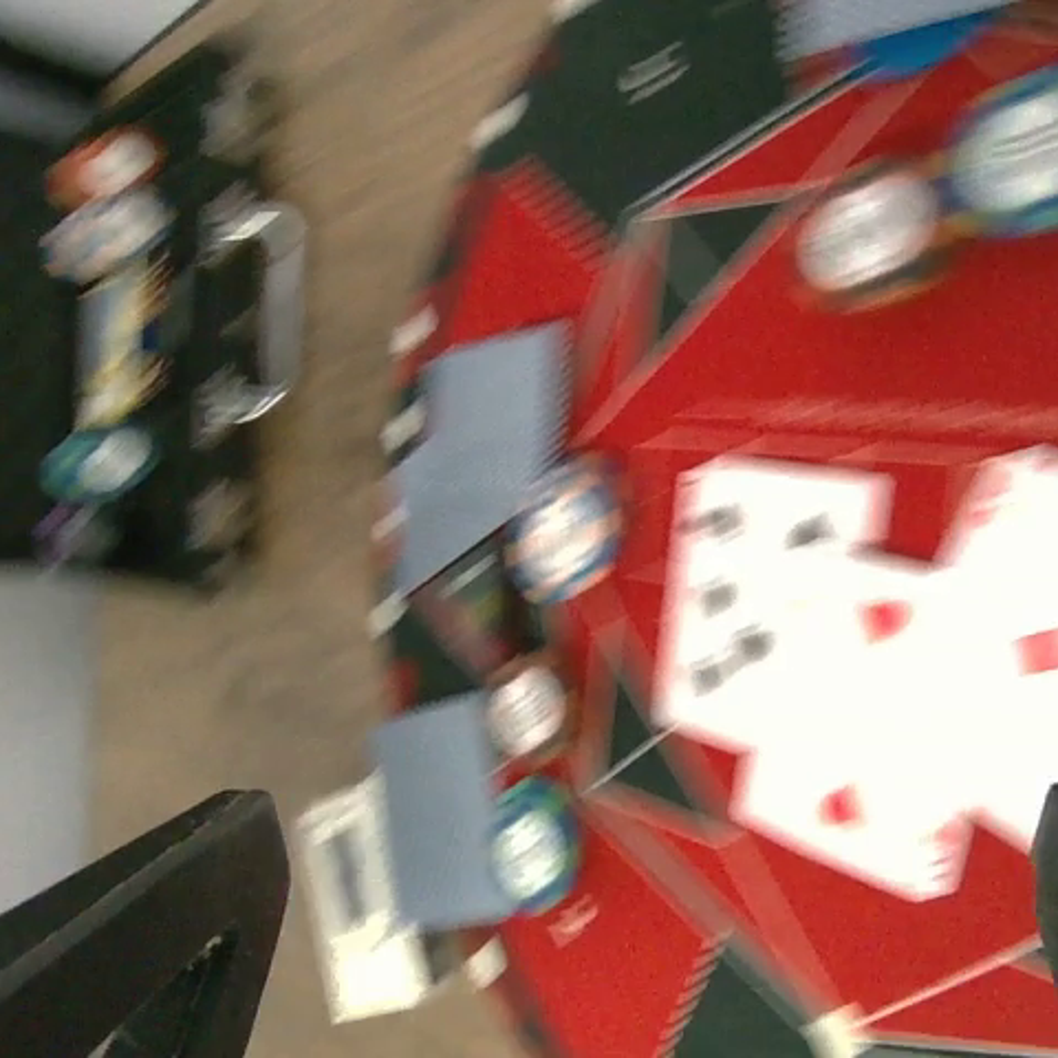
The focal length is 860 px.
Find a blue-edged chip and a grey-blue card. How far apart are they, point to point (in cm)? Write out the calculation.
Blue-edged chip: at (1052, 153), depth ≈ 20.5 cm
Grey-blue card: at (435, 759), depth ≈ 34.9 cm
Gap across the image ≈ 25.9 cm
Depth gap = 34.9 − 20.5 = 14.4 cm
Total distance = √(gap across the image² + depth gap²) = √(25.9² + 14.4²) = 29.6 cm
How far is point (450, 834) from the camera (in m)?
0.338
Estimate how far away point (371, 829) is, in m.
0.362
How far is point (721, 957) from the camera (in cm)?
27.2
